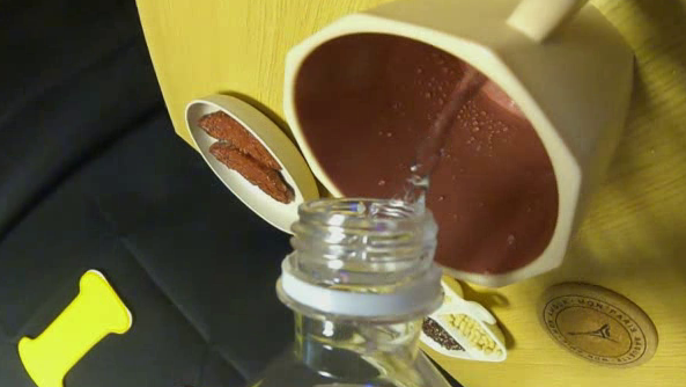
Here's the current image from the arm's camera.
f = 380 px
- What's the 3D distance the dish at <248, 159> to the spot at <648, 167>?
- 38.0 cm.
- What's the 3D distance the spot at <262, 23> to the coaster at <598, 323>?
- 36.6 cm.
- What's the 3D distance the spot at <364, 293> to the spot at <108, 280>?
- 73.5 cm.
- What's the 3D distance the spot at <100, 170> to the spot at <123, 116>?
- 15.7 cm.
